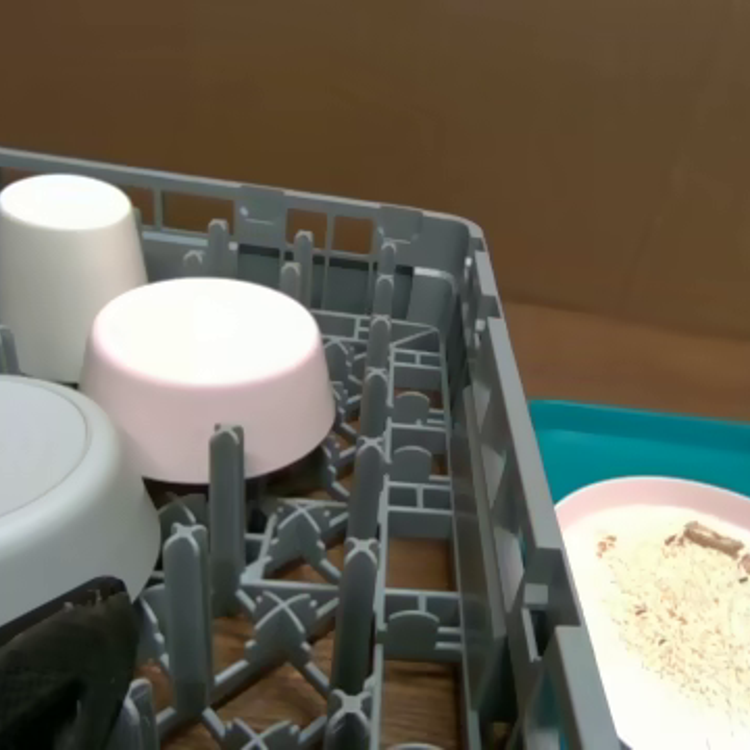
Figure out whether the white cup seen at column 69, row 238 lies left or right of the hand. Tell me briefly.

Left, I think.

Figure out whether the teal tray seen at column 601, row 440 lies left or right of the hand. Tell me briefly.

Right, I think.

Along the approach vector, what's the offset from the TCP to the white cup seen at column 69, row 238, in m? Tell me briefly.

Approximately 0.236 m.

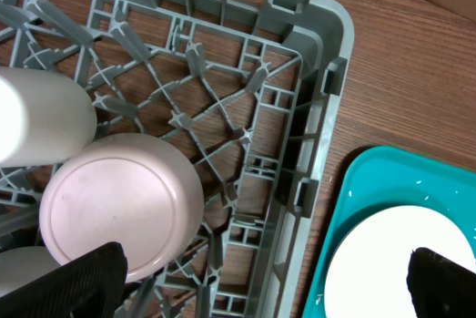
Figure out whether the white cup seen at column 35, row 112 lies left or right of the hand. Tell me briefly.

Left, I think.

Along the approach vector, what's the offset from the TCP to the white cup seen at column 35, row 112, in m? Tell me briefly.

Approximately 0.096 m.

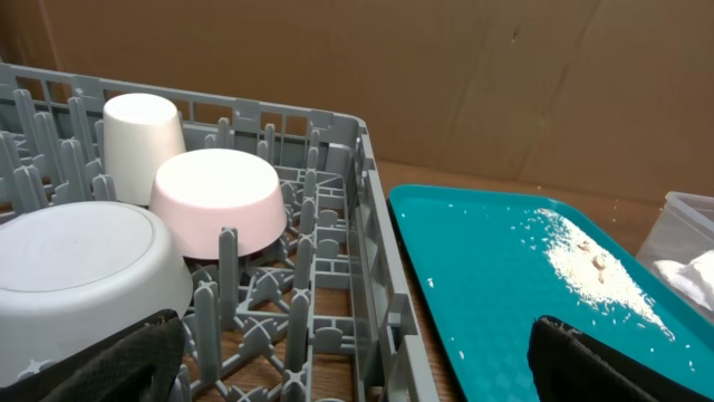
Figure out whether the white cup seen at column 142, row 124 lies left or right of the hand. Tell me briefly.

Left, I think.

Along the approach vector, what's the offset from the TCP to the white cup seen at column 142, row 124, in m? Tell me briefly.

Approximately 0.226 m.

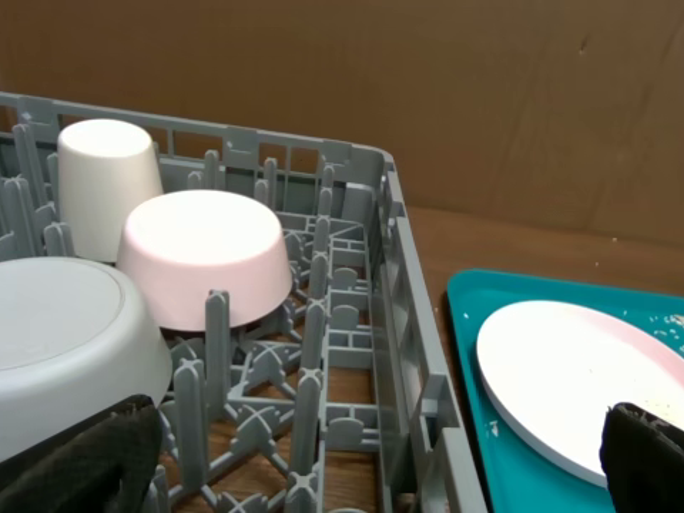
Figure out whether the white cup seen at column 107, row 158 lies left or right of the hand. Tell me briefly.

Left, I think.

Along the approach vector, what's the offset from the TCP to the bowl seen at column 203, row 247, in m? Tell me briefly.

Approximately 0.183 m.

